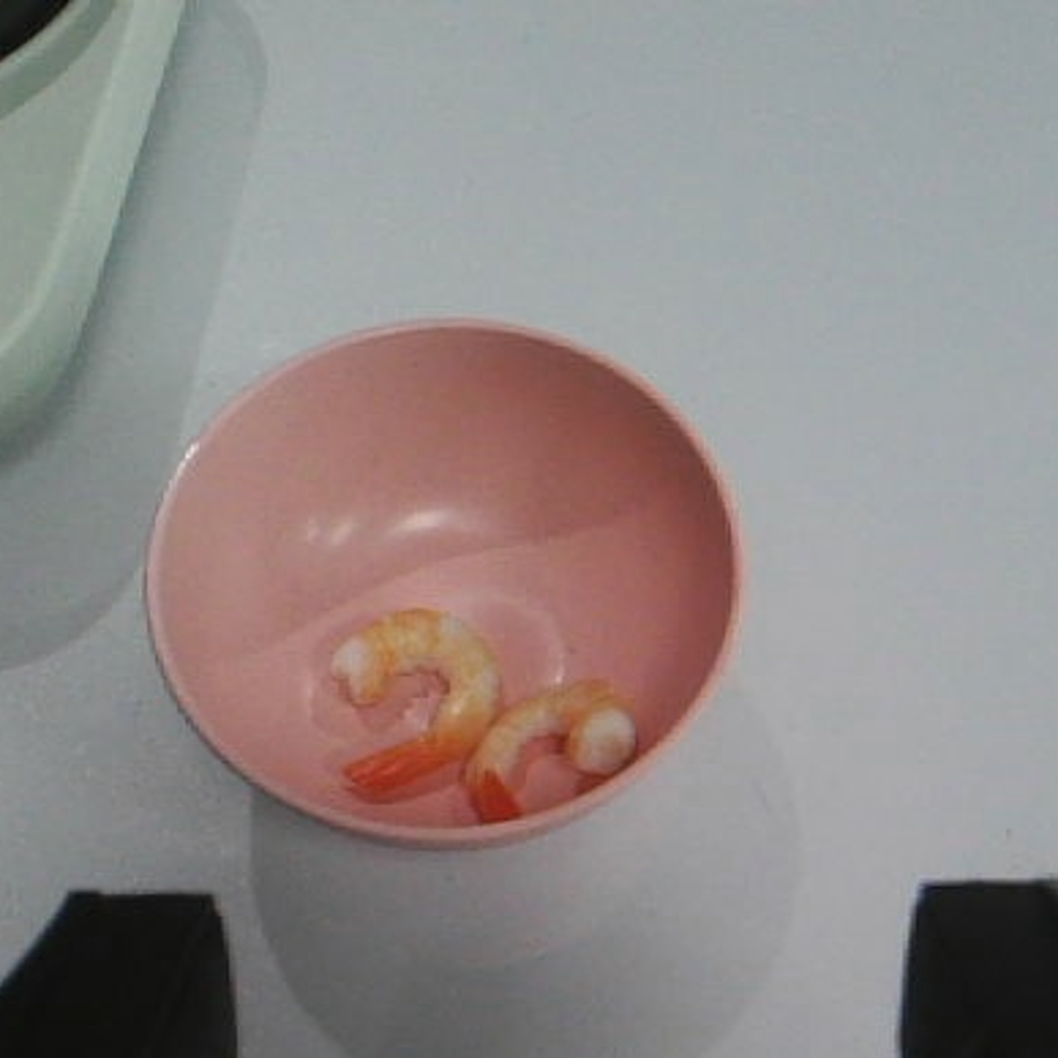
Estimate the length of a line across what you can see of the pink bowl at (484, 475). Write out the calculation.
Actual span ≈ 13.0 cm
Edge pixels: (325, 819), (564, 341)
Span in pixels = sqrt((564 - 325)^2 + (819 - 341)^2) = 534 px
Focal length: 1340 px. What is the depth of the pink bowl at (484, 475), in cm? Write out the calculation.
Distance = focal length * actual span / span in pixels = 1340 * 13.0 / 534 = 32.6 cm
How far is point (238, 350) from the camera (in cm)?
40.0
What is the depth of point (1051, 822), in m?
0.34
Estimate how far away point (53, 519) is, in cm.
37.3
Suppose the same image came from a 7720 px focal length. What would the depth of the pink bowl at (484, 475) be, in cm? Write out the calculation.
Distance = focal length * actual span / span in pixels = 7720 * 13.0 / 534 = 187.9 cm
